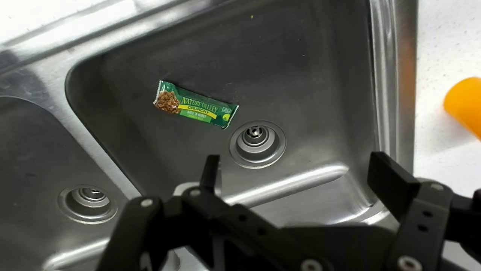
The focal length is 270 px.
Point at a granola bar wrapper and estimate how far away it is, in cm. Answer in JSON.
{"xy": [195, 105], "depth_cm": 45.3}
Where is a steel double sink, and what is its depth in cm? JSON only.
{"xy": [95, 150], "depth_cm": 35.6}
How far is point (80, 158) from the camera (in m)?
0.512
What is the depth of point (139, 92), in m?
0.450
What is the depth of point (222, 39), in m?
0.420
